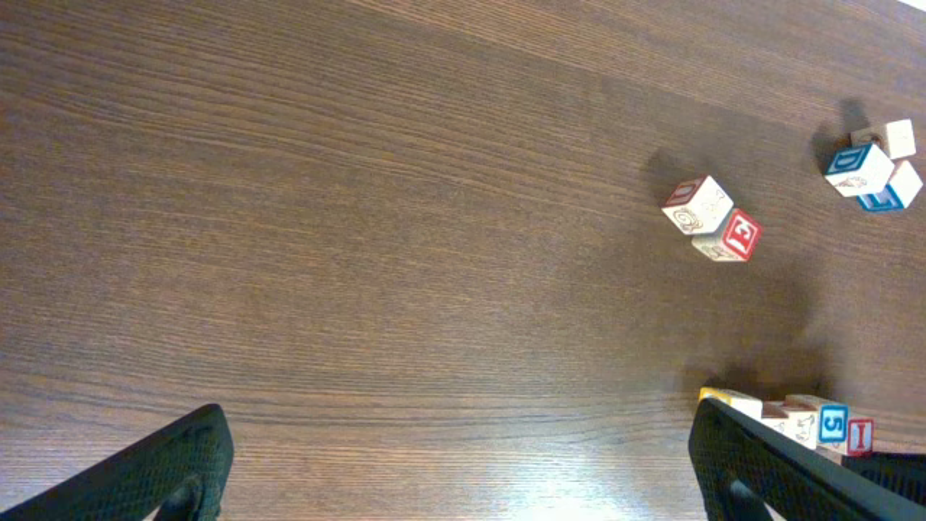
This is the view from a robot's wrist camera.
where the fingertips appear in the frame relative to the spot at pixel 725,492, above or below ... above
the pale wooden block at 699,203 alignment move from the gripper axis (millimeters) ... 170 right; 38 down
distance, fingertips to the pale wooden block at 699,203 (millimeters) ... 305
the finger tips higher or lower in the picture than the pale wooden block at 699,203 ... lower
